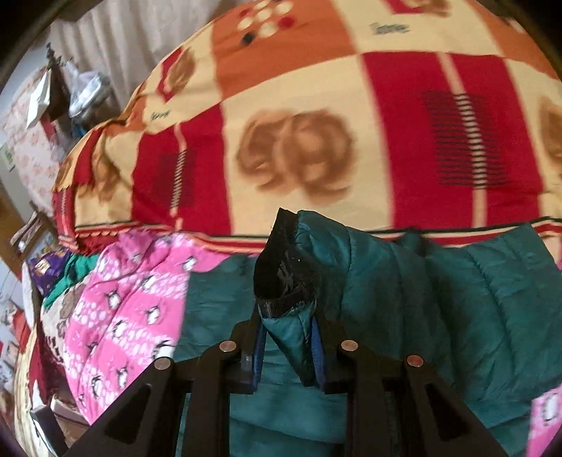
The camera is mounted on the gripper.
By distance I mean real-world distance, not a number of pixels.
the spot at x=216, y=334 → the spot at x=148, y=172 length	42cm.
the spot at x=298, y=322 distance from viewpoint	9cm.
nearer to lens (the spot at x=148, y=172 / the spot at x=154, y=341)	The spot at x=154, y=341.
